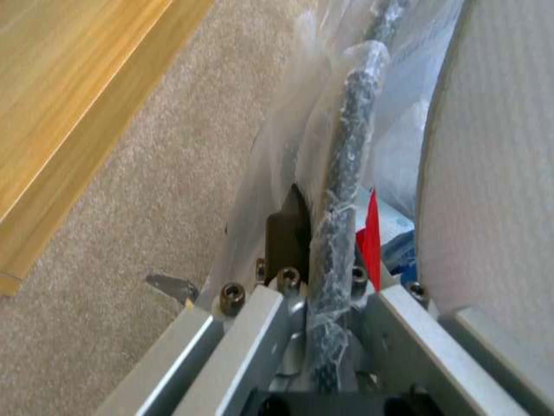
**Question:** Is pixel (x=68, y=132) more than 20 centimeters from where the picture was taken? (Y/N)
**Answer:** Y

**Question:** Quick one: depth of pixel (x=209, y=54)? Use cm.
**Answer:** ~52.9 centimeters

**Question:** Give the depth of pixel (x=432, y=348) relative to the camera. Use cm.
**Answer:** ~7.2 centimeters

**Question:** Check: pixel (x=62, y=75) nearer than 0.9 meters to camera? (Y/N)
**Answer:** Y

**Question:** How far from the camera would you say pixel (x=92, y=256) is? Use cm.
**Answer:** ~38.9 centimeters

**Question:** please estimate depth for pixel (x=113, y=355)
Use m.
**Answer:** ~0.363 meters

